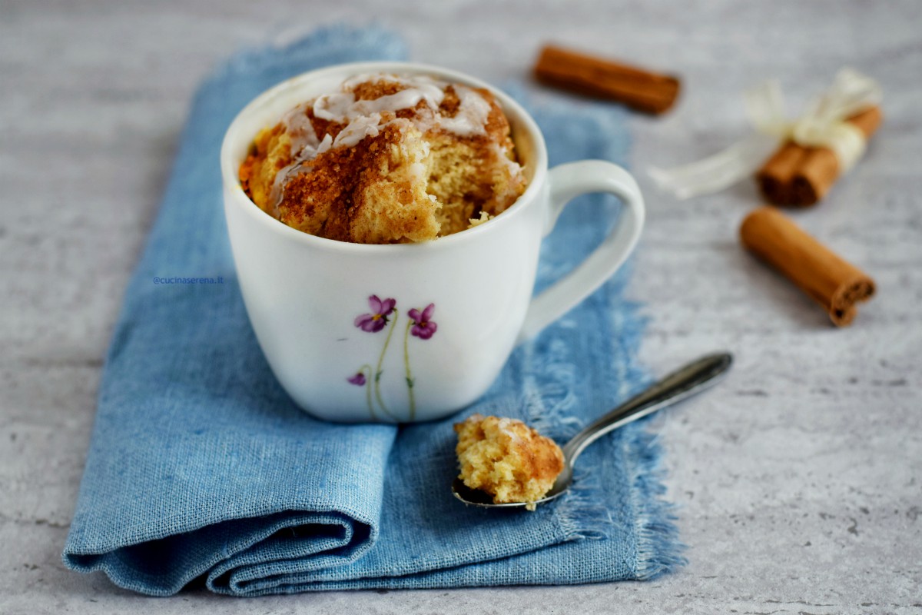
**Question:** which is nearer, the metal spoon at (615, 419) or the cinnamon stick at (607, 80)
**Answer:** metal spoon

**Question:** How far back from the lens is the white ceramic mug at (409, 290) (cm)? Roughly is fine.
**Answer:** 37

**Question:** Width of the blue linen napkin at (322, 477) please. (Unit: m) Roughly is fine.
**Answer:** 0.16

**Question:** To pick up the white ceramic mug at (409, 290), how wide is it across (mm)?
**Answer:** 98

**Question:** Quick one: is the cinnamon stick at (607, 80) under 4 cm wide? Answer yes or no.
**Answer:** Yes.

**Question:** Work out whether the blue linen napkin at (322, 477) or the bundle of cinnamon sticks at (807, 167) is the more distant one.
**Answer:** bundle of cinnamon sticks

